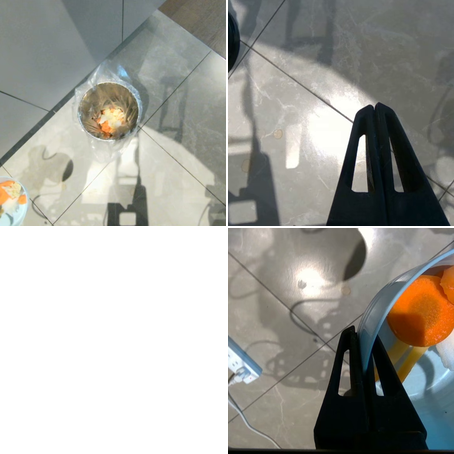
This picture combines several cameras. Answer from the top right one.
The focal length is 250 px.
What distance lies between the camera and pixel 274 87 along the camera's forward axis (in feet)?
2.091

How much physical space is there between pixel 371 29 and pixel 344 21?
69 mm

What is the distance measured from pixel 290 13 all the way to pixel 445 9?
0.380m

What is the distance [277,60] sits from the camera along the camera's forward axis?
25.18 inches

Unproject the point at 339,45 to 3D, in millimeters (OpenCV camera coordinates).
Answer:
(-3, -164, 624)

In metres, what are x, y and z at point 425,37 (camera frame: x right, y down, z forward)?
(0.204, -0.181, 0.600)

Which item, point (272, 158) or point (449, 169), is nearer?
point (449, 169)

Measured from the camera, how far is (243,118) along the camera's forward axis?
642 millimetres

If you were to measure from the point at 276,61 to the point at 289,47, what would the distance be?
48mm

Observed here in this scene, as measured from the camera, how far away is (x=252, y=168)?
63.2cm

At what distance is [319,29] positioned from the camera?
2.073 feet

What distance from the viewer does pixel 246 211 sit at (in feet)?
2.061

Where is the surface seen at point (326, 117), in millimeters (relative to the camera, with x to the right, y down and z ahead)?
(-35, 13, 618)

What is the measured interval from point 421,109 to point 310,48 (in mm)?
310

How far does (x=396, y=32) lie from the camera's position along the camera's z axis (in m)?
0.609

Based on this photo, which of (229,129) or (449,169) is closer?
(449,169)

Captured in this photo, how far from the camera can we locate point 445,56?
59.1cm

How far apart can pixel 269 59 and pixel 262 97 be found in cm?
9.8

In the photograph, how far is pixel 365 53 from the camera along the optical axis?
0.615 metres

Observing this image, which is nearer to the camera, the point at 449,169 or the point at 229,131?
the point at 449,169

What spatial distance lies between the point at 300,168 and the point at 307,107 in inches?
5.99
